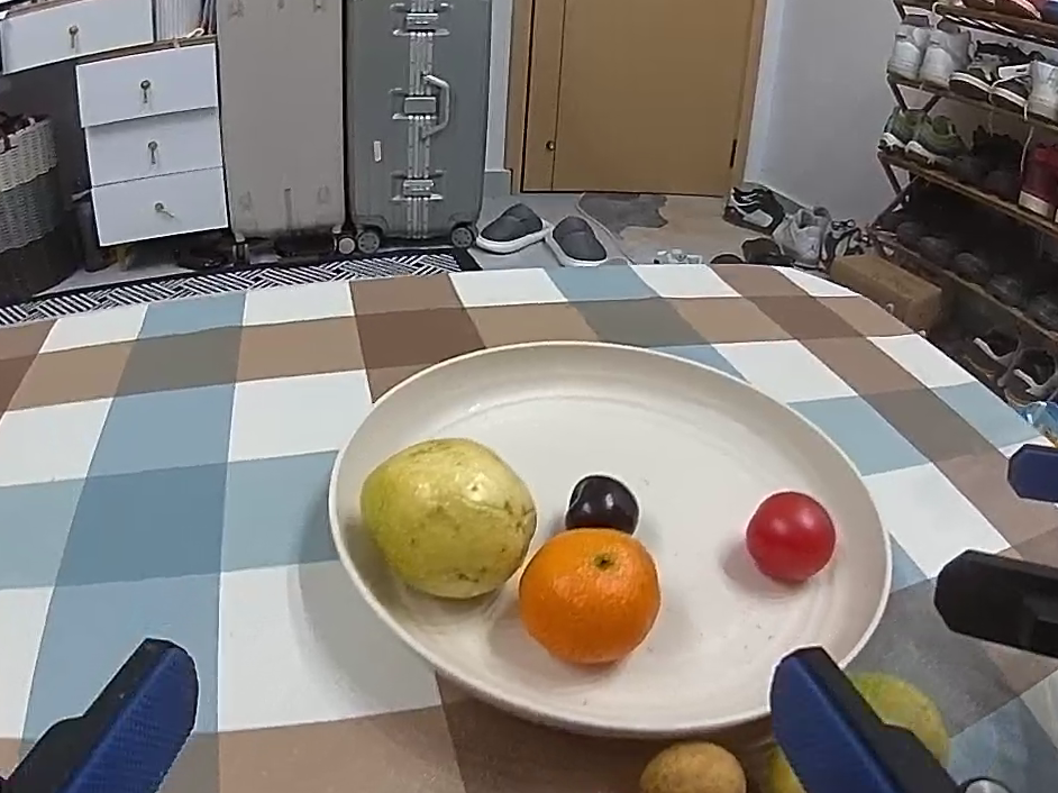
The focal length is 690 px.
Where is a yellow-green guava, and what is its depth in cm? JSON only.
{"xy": [449, 517], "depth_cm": 19.1}
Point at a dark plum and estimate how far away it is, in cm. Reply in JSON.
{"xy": [601, 502], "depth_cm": 22.9}
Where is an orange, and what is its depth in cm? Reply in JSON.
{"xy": [590, 595], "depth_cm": 18.2}
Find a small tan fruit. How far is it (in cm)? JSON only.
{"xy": [691, 783], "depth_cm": 14.7}
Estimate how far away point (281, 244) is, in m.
1.642
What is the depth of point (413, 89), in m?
1.471
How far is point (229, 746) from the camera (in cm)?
17.2
